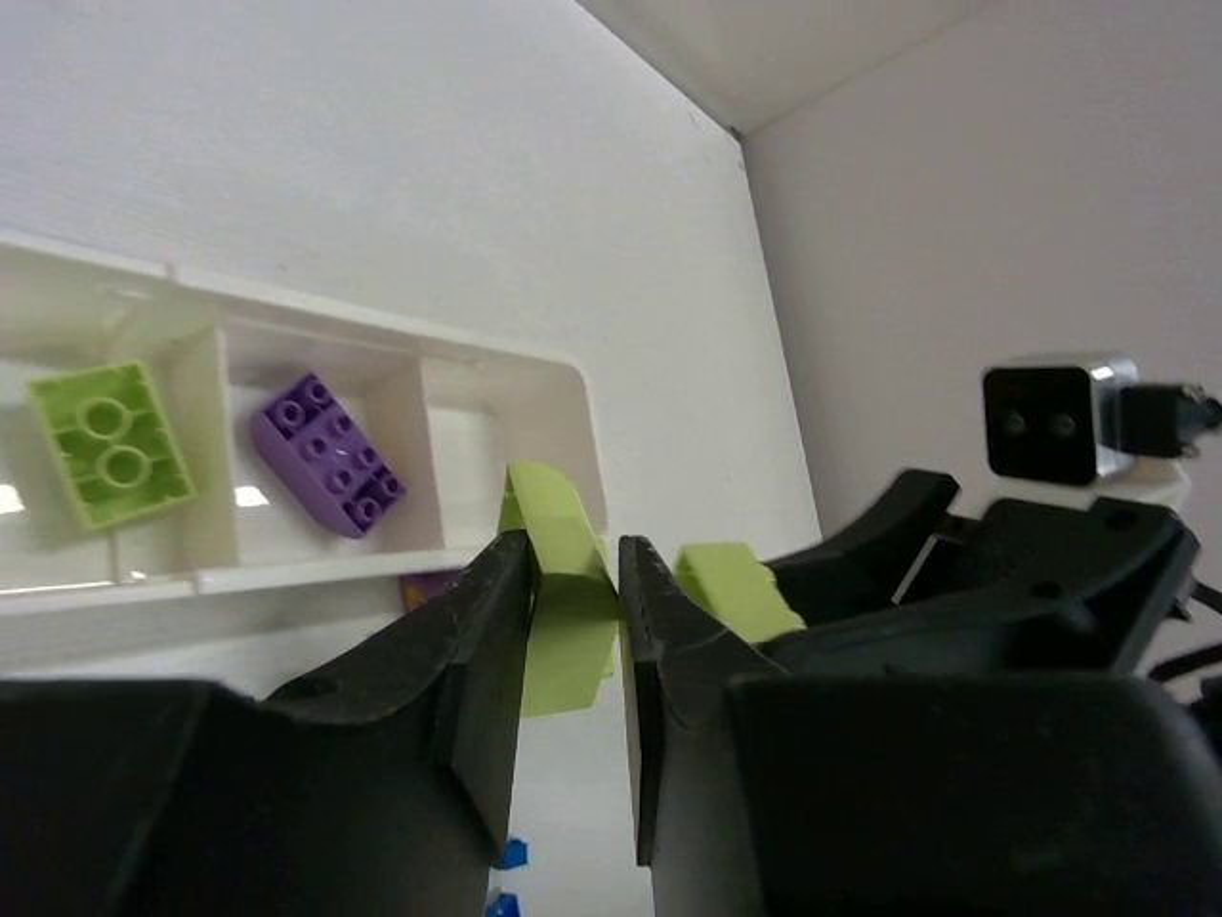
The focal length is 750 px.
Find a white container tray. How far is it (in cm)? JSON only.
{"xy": [508, 363], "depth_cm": 34.6}
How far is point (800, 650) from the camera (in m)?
0.164
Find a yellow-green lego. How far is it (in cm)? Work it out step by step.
Position in the image: (109, 442)
Edge pixels: (84, 370), (142, 520)
Span in the image = √((142 − 84)² + (520 − 370)²) = 161 px
Physical span ≈ 4.9 cm
Depth = focal length × physical span / span in the image = 750 × 4.9 / 161 = 22.8 cm
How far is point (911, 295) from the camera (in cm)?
74.3
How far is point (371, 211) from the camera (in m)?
0.368
